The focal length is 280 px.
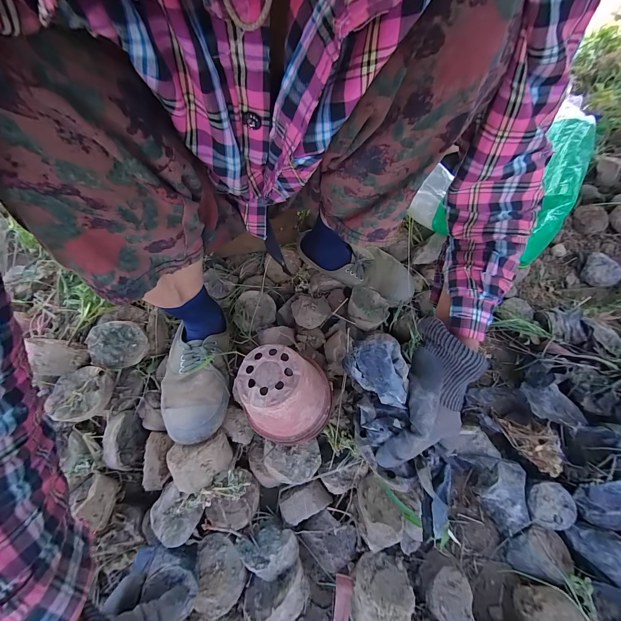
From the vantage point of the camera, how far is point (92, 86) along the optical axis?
126 millimetres

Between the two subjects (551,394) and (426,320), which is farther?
(551,394)

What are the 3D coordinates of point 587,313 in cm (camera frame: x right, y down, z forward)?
(49.8, 0.5, 50.4)

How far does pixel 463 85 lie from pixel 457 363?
0.703 feet

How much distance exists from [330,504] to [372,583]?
89mm

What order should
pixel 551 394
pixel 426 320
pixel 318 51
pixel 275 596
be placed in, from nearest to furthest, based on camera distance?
pixel 318 51 → pixel 426 320 → pixel 275 596 → pixel 551 394

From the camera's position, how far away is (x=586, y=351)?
46.7 centimetres

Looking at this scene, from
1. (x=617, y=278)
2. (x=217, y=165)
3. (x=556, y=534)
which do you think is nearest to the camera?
(x=217, y=165)

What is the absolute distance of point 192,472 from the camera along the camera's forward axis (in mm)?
326

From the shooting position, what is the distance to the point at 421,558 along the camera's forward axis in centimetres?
37.1

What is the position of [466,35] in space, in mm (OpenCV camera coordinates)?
(81, -143, 146)

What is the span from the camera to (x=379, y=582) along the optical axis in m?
0.329

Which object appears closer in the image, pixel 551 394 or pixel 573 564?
pixel 573 564

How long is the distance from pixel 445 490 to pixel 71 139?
0.376 meters

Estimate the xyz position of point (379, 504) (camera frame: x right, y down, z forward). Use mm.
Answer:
(83, 233, 337)

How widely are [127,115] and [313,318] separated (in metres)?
0.337

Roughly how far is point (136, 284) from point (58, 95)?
119mm

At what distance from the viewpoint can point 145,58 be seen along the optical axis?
5.06 inches

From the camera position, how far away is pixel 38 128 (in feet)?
0.405

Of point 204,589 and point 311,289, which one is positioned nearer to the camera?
point 204,589

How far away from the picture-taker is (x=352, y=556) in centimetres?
35.6

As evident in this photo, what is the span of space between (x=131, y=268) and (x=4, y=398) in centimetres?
10.6

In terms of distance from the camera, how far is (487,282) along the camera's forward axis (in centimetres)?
27.3
